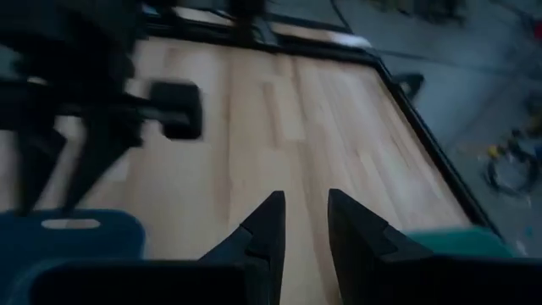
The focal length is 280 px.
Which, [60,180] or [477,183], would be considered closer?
[60,180]

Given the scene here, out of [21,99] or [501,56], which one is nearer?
[21,99]

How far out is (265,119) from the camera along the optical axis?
510 mm

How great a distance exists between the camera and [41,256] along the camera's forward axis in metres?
0.281

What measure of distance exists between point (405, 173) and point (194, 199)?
36.2cm

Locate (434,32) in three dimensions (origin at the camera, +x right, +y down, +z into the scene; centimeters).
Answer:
(216.3, -162.9, 367.6)

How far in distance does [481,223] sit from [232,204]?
388 mm

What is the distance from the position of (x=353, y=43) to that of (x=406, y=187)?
19.68 inches

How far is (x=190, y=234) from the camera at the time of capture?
33.8 centimetres

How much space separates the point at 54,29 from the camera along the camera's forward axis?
16.5cm

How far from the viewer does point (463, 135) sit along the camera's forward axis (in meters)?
2.154

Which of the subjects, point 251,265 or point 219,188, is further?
point 219,188

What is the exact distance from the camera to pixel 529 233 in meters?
1.602

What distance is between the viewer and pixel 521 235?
1.579 meters

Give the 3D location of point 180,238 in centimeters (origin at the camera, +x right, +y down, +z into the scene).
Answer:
(-11.2, 10.1, 33.1)

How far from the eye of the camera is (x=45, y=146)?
0.659 ft

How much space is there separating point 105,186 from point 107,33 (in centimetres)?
22.5

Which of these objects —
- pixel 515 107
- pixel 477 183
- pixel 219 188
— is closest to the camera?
pixel 219 188

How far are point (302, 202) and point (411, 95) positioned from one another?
0.477 m

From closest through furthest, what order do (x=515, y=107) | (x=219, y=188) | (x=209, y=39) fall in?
(x=219, y=188) → (x=209, y=39) → (x=515, y=107)

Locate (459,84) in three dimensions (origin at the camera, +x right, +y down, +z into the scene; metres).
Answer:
(1.881, -0.706, 2.774)

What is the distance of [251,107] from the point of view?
52.7 cm

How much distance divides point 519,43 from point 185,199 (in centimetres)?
550.9
